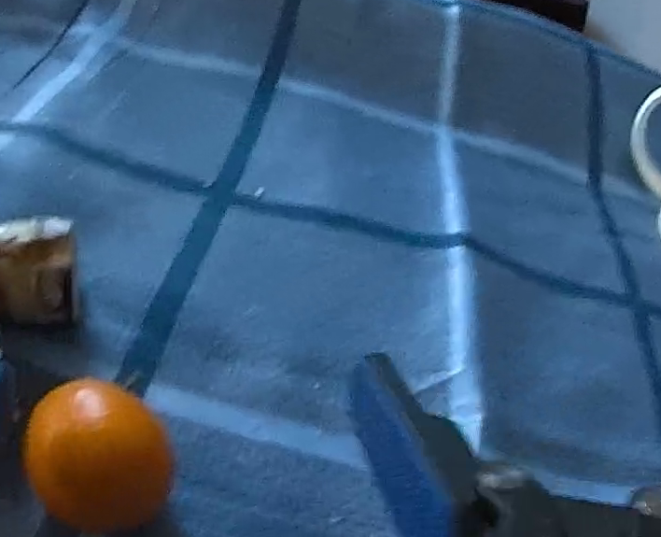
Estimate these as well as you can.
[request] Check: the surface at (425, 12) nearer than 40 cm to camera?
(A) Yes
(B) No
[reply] A
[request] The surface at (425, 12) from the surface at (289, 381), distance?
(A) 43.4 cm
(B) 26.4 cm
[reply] B
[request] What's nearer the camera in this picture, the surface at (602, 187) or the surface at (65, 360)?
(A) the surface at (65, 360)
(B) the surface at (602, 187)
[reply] A
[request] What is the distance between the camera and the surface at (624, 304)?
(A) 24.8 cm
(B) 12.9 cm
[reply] A
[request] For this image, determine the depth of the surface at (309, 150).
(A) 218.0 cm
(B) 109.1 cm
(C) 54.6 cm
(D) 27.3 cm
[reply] D
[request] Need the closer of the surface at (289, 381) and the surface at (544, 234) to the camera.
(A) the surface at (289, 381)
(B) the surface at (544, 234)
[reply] A
